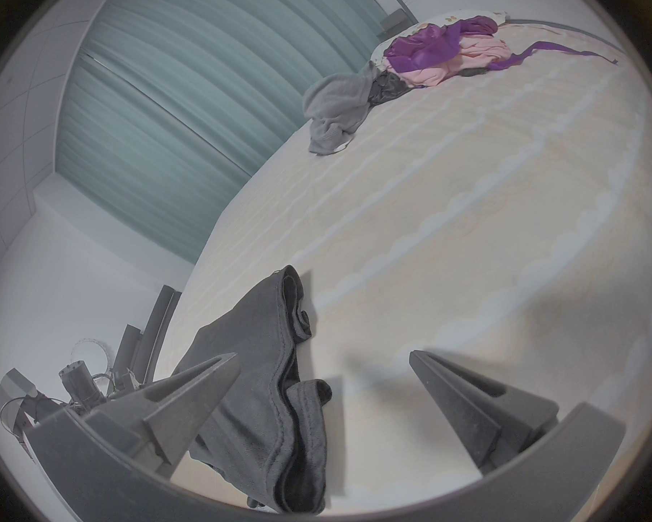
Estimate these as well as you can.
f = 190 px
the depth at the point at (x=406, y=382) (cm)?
9.1
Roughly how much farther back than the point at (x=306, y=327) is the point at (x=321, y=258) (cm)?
4.6
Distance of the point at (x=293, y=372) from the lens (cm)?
13.6
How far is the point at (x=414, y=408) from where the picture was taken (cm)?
7.9
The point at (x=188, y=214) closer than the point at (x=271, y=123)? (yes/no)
No.
